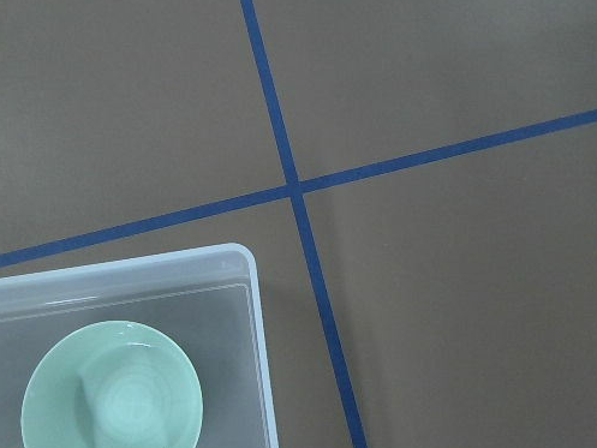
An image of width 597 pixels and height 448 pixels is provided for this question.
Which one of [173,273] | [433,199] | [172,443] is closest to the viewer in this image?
[173,273]

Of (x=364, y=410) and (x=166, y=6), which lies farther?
(x=166, y=6)

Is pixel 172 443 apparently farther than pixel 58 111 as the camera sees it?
No

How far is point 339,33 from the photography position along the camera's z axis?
46.6cm

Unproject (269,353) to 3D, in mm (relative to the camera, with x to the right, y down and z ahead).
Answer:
(-21, 97, 420)

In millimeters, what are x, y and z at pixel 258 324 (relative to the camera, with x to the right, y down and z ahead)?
(-23, 60, 333)

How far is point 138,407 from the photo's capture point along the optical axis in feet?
1.355

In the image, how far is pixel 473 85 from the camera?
45.6 centimetres

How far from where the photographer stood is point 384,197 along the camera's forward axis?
0.440m

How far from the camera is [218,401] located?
1.357 ft

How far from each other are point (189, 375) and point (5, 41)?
0.315m

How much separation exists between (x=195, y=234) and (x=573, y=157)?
0.308 m

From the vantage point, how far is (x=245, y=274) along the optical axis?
41.5 cm

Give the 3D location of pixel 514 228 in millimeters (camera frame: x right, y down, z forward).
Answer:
(169, 4, 433)

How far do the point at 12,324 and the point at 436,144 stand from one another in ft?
1.165

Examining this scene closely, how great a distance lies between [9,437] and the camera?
0.413 meters

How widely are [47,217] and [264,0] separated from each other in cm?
25.1

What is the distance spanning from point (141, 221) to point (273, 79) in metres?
0.156

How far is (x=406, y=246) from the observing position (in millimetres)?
432

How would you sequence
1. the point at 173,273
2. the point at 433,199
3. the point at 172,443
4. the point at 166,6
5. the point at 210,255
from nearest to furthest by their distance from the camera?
the point at 210,255
the point at 173,273
the point at 172,443
the point at 433,199
the point at 166,6

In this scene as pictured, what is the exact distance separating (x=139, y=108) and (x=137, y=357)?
0.644 ft

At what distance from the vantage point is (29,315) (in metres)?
0.427

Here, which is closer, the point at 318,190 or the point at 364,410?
the point at 364,410
